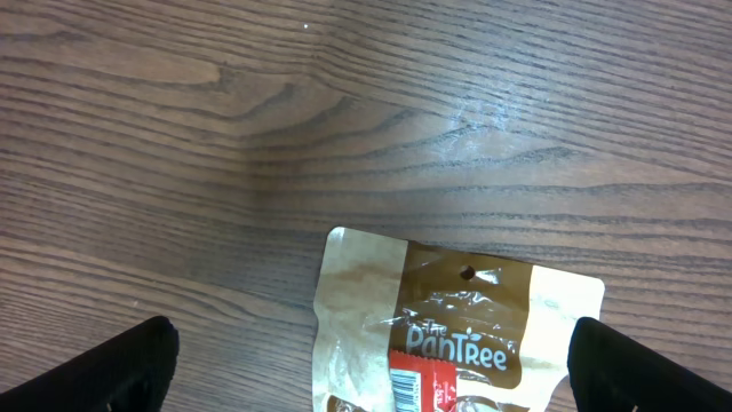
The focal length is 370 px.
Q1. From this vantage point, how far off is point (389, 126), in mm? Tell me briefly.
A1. The camera is separated from point (389, 126) by 192 mm.

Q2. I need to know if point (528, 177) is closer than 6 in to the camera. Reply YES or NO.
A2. NO

